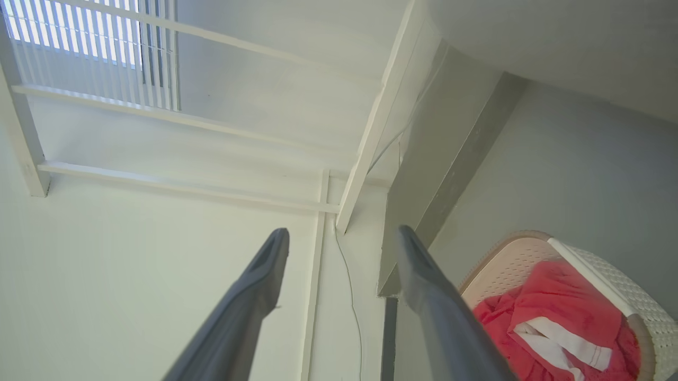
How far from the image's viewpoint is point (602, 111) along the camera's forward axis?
1.395 ft

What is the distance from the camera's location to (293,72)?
2.888 feet

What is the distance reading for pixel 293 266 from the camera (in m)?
0.89

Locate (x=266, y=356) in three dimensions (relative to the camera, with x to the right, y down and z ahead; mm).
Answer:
(-231, 466, 824)

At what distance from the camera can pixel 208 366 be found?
5.6cm

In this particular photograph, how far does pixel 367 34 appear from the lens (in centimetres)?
83.8

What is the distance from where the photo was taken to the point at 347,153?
79.5 cm

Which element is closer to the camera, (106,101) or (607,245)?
(607,245)

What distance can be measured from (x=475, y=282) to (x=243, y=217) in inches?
27.92

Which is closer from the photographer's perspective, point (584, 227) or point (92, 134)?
point (584, 227)

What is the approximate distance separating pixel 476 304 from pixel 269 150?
794 millimetres

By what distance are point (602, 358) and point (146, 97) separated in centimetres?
115.1

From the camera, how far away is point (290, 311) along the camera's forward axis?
86.9 centimetres

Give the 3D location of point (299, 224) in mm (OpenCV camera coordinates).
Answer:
(-138, 48, 928)

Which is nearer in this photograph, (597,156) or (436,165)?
(597,156)

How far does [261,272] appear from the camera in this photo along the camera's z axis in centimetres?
8.2

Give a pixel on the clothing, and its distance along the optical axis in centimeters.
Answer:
(556, 312), 37.6 centimeters

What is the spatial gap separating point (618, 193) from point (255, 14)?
0.97 m
